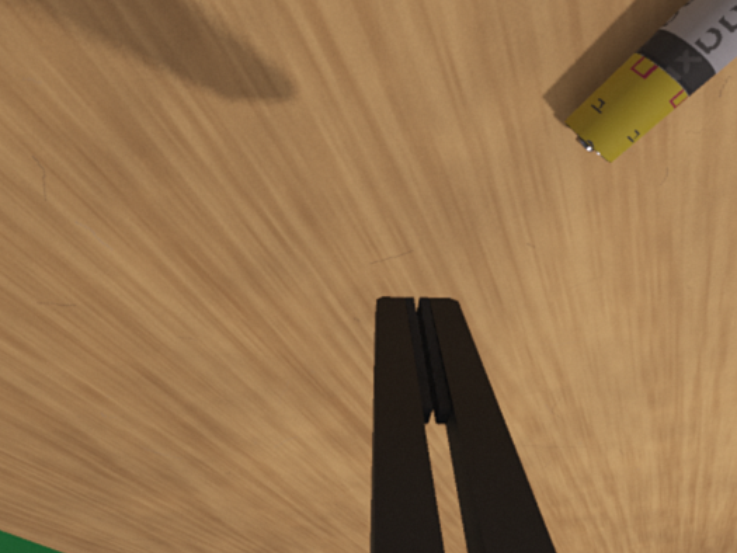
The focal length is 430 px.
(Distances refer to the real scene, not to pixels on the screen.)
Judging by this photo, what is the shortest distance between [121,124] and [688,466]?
380 millimetres

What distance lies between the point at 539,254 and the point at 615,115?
0.064 m

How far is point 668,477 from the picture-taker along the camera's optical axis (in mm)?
315

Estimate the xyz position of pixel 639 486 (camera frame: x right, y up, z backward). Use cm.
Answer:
(19.1, -14.8, -32.2)

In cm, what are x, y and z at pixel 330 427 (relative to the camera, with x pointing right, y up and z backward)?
(-2.3, -8.7, -25.0)

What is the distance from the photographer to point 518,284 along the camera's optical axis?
7.13 inches

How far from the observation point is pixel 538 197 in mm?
153

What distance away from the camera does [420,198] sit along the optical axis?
0.493ft

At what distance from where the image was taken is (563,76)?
0.126 meters

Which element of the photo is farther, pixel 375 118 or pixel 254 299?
pixel 254 299

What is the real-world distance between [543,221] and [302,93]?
0.319 ft

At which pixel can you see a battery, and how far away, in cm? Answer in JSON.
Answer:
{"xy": [691, 45], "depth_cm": 10.7}

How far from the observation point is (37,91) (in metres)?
0.117

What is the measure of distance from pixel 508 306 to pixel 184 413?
17.9 centimetres

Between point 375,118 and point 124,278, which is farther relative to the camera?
point 124,278

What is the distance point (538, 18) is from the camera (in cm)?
11.5

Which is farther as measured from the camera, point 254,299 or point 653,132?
point 254,299

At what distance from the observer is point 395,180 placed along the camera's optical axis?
0.475ft
